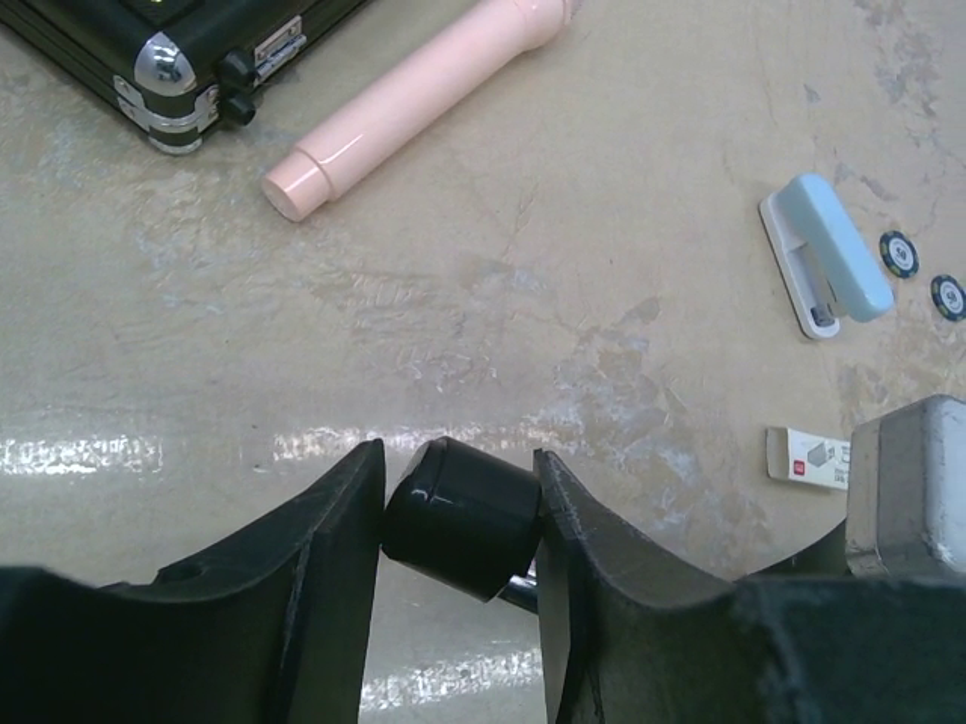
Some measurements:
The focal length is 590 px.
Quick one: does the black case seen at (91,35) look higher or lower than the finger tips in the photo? higher
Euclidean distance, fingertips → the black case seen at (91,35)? 8.5 inches
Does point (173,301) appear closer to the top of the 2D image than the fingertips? yes
